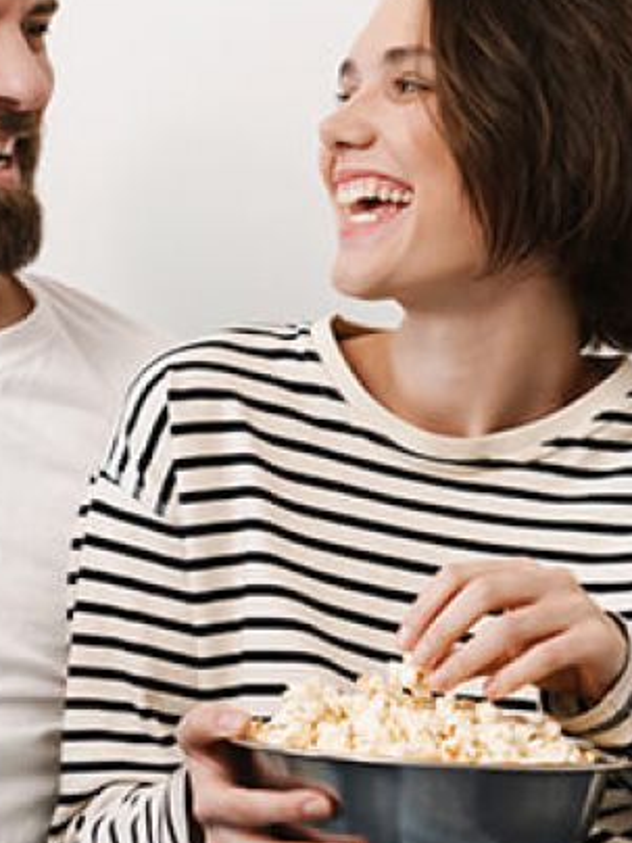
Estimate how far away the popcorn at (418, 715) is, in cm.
132.0
